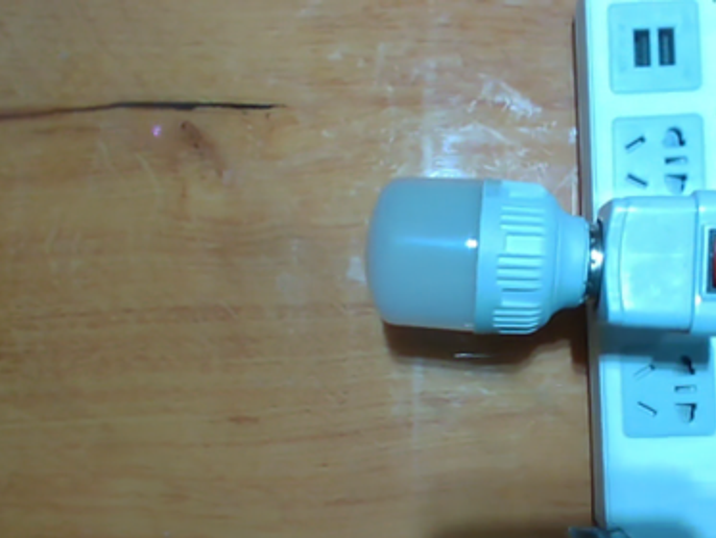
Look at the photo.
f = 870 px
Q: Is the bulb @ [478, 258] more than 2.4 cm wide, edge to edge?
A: yes
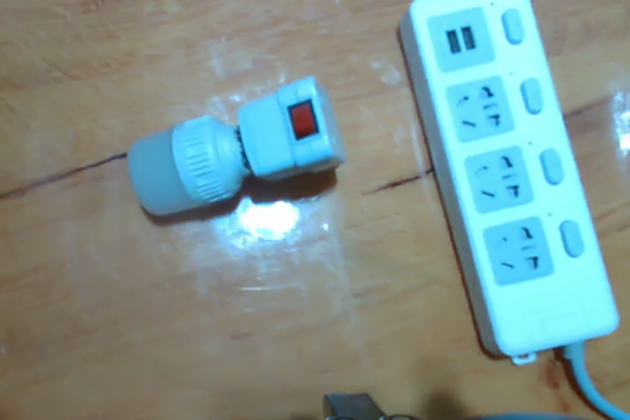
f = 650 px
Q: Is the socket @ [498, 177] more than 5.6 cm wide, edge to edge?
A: no
